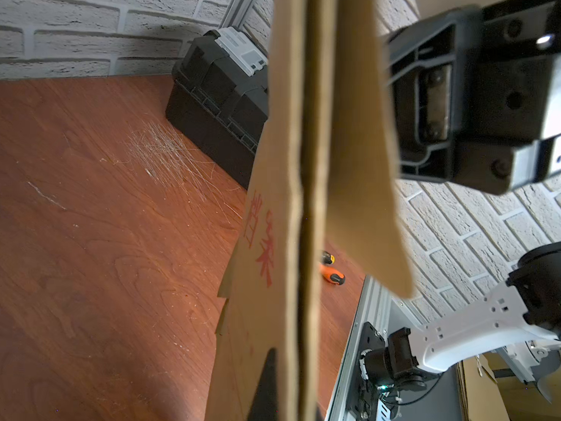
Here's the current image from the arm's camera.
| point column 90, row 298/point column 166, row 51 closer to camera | Point column 90, row 298 |
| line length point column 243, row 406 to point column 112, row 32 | 588 mm |
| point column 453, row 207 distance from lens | 619 mm |
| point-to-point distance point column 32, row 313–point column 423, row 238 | 771 mm |
